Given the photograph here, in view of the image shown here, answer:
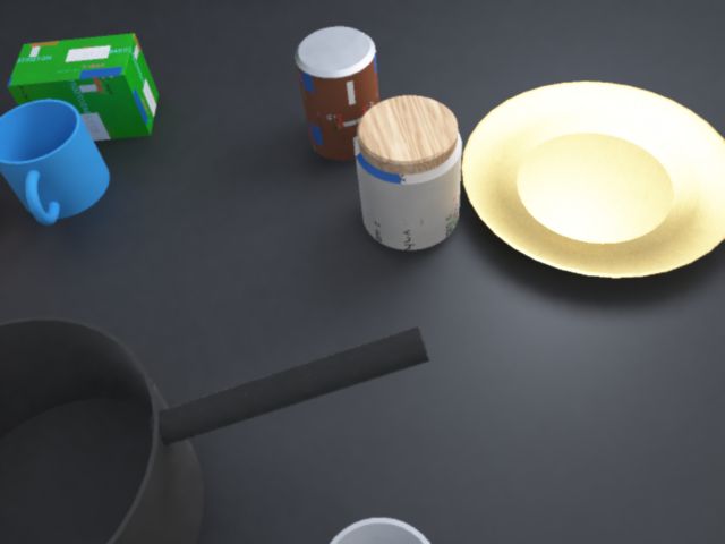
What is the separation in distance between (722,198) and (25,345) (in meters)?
0.58

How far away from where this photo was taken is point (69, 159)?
652mm

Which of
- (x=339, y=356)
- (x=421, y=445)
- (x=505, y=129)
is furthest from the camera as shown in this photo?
(x=505, y=129)

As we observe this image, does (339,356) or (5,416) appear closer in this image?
(339,356)

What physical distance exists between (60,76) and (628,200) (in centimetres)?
55.9

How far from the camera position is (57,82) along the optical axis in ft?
2.28

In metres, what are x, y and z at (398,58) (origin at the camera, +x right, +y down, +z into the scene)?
(0.041, -0.243, 0.800)

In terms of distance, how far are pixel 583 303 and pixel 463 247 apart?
0.11 meters

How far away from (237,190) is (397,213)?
0.19m

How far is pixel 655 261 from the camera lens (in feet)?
1.91

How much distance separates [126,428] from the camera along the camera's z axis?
545 millimetres

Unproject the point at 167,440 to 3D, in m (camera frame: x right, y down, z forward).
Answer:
(-0.118, 0.102, 0.424)

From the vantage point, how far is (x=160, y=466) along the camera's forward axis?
0.42m

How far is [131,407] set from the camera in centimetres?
55.6

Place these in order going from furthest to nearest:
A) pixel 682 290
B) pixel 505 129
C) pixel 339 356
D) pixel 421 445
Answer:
pixel 505 129
pixel 682 290
pixel 421 445
pixel 339 356

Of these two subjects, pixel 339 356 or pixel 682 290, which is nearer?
pixel 339 356

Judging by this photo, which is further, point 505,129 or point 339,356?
point 505,129

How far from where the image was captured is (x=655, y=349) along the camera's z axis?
21.79 inches

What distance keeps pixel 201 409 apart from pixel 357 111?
34.3 cm

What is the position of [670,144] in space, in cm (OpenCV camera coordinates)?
(29.4, -12.2, 67.2)

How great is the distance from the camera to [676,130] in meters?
0.67

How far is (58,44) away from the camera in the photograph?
72.9 cm

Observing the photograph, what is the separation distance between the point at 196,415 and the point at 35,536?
186mm
